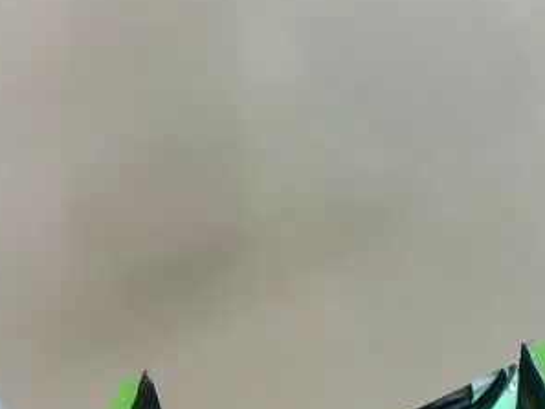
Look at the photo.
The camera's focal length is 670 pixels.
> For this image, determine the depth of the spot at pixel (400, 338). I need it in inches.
13.3 inches
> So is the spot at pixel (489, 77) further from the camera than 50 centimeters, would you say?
no
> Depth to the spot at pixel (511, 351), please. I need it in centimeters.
35.0 centimeters
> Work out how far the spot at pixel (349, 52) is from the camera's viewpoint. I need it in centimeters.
29.2 centimeters
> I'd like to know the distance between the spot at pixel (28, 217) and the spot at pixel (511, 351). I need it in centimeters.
26.2 centimeters
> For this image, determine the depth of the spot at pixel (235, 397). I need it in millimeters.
335 millimeters
